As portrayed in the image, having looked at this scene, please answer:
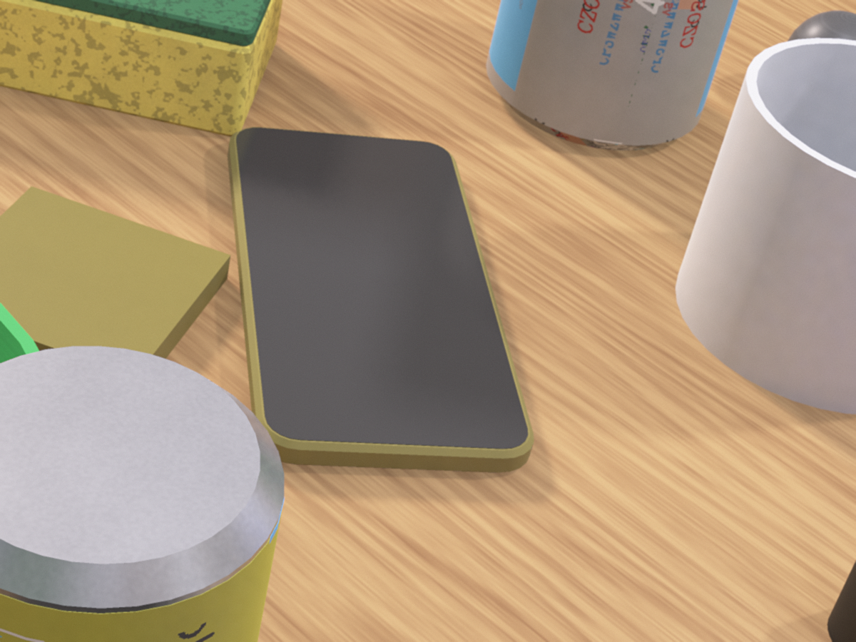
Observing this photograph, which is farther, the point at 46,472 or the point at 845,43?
the point at 845,43

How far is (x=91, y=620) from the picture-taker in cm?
22.3

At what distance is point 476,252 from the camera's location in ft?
1.716

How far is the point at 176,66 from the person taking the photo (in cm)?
54.9

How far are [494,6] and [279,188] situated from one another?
0.184m

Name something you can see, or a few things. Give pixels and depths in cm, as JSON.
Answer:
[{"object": "tile", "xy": [100, 277], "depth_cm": 47.8}]

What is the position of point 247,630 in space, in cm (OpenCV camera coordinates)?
(-2.6, 4.4, 24.7)

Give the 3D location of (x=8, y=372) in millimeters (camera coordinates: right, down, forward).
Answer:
(-61, 7, 249)

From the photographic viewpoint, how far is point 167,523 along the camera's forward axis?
23.1cm

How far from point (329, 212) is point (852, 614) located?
20.0cm

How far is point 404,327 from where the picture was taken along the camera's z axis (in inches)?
19.14

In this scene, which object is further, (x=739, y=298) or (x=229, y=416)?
(x=739, y=298)

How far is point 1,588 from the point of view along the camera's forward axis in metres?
0.222

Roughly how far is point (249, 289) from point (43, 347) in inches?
2.52

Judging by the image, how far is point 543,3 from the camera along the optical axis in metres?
0.579

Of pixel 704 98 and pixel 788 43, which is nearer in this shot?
pixel 788 43

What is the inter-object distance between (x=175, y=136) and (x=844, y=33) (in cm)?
25.0

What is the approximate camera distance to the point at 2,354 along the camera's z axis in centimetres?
37.3
